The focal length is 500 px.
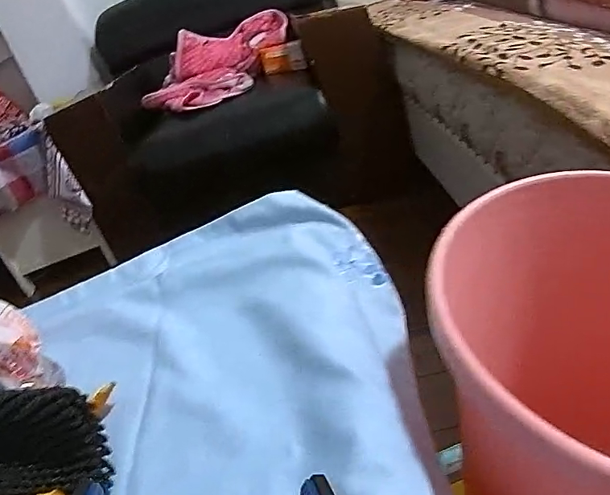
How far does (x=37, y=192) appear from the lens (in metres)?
1.32

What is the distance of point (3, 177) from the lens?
50.17 inches

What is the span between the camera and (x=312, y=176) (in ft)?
4.38

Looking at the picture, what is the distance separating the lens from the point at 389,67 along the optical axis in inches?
47.89

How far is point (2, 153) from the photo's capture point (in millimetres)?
1240

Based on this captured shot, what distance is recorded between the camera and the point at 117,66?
1629mm

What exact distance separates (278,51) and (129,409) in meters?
1.40

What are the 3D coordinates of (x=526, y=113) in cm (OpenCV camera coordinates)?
(30.1, -19.2, 60.7)

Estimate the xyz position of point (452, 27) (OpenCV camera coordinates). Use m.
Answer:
(0.317, -0.464, 0.927)

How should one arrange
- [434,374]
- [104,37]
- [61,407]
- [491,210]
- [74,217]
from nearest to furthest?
[61,407]
[491,210]
[434,374]
[74,217]
[104,37]

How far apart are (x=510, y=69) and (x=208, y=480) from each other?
0.64 m

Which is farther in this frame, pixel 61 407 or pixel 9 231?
pixel 9 231

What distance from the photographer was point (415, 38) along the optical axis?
38.04 inches

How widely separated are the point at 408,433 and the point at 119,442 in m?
0.15

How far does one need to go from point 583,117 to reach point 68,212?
1292 mm

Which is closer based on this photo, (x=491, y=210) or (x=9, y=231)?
(x=491, y=210)

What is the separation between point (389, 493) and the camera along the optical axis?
16.5 centimetres

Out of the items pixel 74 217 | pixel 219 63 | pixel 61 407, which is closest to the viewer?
pixel 61 407

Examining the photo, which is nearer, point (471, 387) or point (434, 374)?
point (471, 387)

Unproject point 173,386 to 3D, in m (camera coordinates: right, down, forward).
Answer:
(-0.072, 0.076, 0.256)

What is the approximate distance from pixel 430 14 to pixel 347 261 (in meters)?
1.03

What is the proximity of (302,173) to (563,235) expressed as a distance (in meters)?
1.08

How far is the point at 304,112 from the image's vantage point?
1.25 m
